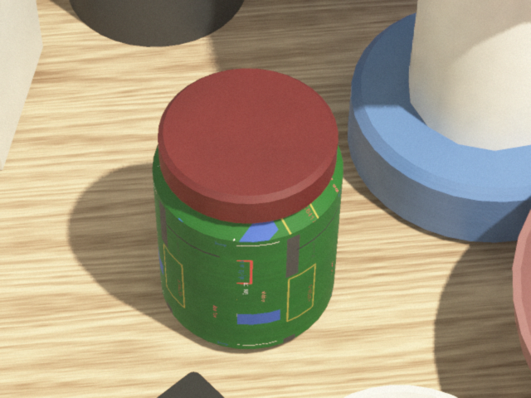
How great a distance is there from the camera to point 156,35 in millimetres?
668

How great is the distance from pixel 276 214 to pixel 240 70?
0.204ft

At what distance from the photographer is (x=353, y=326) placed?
0.578 metres

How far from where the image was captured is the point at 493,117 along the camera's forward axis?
1.889 feet

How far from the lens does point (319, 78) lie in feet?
2.176

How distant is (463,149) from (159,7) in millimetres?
159

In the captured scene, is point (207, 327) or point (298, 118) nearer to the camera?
point (298, 118)

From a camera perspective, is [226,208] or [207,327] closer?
[226,208]

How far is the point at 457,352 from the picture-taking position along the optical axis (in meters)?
0.570

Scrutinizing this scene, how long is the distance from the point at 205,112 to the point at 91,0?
16.7cm

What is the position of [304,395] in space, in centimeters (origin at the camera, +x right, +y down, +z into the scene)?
(1.5, 7.6, 55.7)

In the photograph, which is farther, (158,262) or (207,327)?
(158,262)

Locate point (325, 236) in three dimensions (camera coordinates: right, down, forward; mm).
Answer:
(22, 14, 531)

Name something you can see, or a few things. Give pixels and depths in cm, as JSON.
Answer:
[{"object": "jar", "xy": [247, 206], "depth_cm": 49.8}]

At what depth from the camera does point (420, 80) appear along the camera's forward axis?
0.590 meters

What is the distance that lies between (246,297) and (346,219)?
0.091 m

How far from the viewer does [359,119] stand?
0.604 metres

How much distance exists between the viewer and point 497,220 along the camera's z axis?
589 mm
